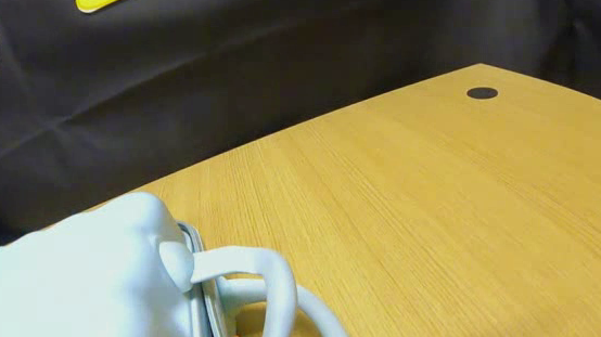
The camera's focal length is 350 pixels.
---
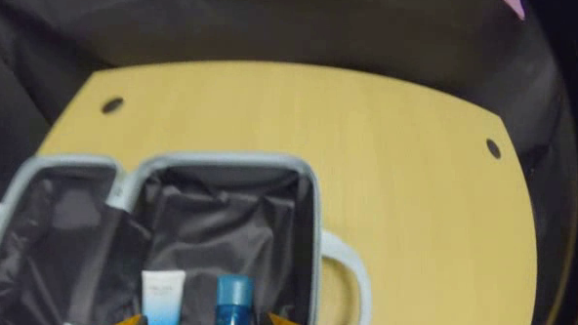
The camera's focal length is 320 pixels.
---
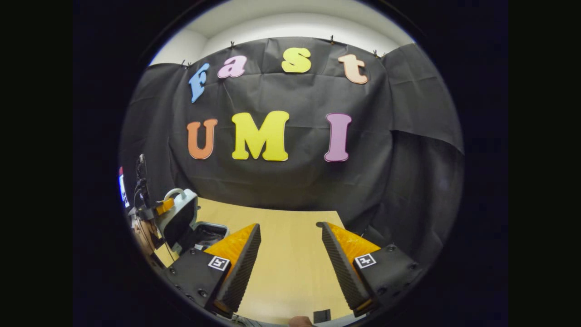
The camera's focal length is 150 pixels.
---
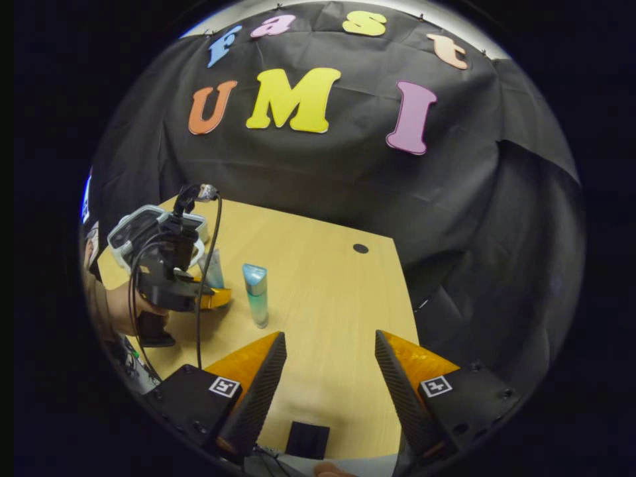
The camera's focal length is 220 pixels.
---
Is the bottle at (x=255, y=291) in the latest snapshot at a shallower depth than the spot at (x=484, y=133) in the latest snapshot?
yes

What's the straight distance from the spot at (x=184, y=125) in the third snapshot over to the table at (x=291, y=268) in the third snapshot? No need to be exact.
They're about 1269 mm apart.

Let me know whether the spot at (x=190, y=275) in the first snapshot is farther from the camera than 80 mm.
yes

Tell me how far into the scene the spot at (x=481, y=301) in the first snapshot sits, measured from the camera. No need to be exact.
206 mm.

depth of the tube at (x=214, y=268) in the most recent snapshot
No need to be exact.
It's roughly 334 mm from the lens.

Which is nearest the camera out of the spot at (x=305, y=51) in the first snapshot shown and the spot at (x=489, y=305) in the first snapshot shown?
Pretty sure it's the spot at (x=489, y=305) in the first snapshot shown.

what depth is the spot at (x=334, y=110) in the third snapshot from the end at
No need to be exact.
About 514 mm.

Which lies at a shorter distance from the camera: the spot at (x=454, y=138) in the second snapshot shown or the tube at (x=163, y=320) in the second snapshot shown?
The tube at (x=163, y=320) in the second snapshot shown is closer to the camera.

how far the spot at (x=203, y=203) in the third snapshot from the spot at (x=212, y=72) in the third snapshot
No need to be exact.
~1127 mm

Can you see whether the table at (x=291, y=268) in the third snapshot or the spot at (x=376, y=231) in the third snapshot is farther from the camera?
The spot at (x=376, y=231) in the third snapshot is more distant.

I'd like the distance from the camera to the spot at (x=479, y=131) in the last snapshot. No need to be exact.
About 527 mm.

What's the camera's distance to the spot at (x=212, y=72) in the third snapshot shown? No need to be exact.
I'd estimate 740 mm.

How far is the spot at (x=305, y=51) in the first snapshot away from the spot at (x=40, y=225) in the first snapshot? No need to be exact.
It's about 631 mm.

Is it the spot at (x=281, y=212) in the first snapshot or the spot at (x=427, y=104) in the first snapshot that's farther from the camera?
The spot at (x=427, y=104) in the first snapshot.

